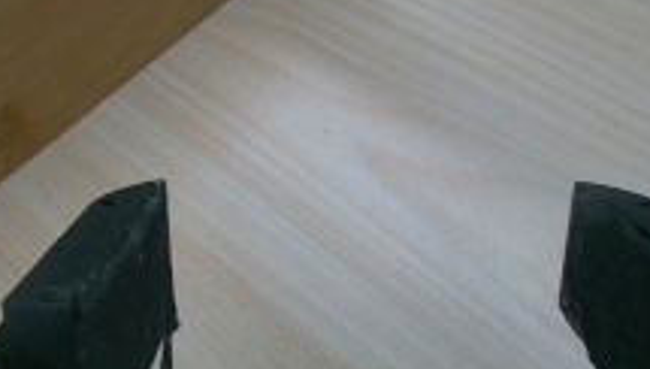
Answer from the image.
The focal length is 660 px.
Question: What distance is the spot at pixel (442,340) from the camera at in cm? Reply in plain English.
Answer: Estimated at 17 cm.

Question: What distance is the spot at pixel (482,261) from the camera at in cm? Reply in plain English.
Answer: Estimated at 18 cm.

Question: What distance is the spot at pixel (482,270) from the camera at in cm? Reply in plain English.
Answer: Estimated at 18 cm.

